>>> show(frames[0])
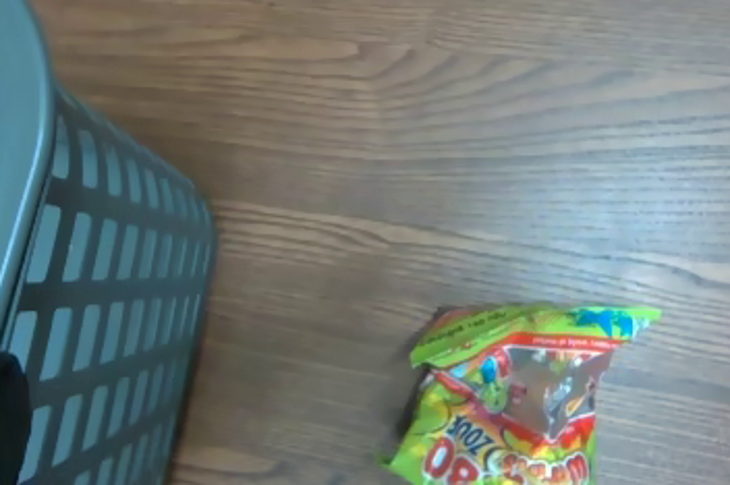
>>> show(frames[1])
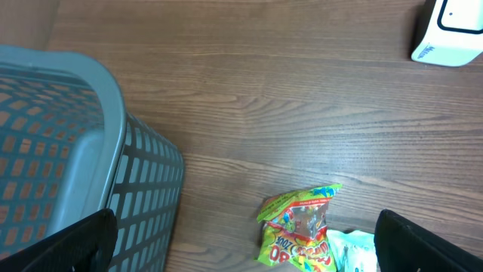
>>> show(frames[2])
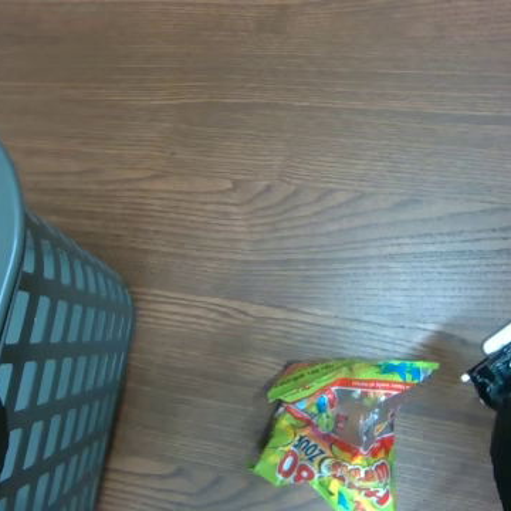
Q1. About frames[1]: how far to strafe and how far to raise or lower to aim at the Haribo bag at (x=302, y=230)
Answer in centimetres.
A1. 9.3 centimeters to the right, 22.5 centimeters down.

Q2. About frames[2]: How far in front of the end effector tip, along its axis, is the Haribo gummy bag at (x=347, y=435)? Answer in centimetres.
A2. ~20.9 centimeters.

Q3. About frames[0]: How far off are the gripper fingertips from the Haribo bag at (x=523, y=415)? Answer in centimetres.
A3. ~32.1 centimeters.

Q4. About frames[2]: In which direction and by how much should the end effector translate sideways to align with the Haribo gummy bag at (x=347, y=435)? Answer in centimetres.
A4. 8.6 centimeters to the right.

